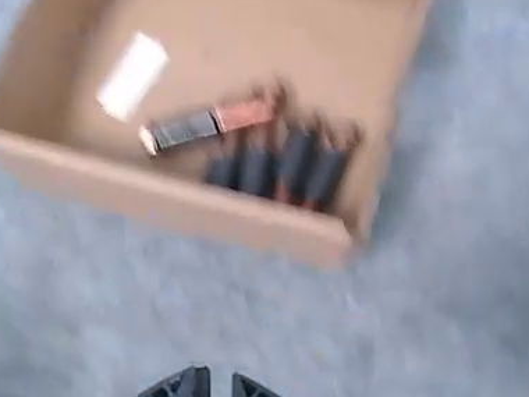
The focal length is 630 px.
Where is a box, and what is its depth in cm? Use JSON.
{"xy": [327, 21], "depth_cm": 37.5}
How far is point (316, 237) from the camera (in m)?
0.284
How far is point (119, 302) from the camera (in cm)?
34.2
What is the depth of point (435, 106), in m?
0.363
